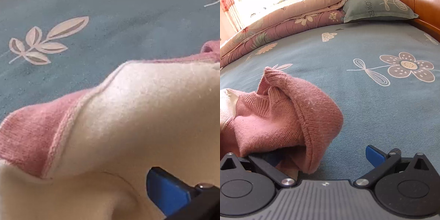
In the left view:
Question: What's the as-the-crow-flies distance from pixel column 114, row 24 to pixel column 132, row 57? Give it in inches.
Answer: About 2.8in.

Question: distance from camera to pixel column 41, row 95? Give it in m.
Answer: About 0.287m.

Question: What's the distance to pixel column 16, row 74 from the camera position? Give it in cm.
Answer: About 30.8cm.

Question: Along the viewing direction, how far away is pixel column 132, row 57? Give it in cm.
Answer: About 31.9cm.

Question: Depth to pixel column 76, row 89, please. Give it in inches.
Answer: About 11.4in.

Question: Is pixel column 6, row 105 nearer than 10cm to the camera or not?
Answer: Nope.

